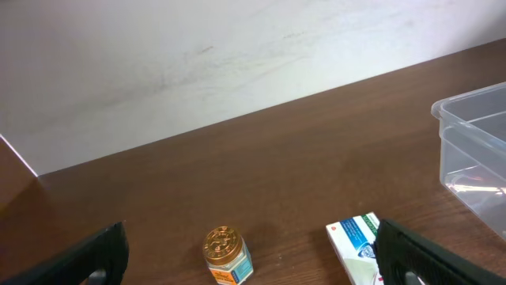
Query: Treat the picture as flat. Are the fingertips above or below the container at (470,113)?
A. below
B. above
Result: A. below
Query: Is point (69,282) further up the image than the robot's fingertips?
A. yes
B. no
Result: B. no
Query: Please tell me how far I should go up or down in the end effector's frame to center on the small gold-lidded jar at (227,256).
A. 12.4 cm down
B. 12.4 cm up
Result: A. 12.4 cm down
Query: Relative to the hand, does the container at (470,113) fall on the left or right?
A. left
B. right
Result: B. right
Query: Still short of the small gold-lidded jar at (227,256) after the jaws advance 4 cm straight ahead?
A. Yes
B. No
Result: A. Yes
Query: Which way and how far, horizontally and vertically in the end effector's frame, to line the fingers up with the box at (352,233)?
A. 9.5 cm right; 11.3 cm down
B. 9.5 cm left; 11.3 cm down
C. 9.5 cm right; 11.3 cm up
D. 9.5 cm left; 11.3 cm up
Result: A. 9.5 cm right; 11.3 cm down
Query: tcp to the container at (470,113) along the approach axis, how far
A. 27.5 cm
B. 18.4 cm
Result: B. 18.4 cm
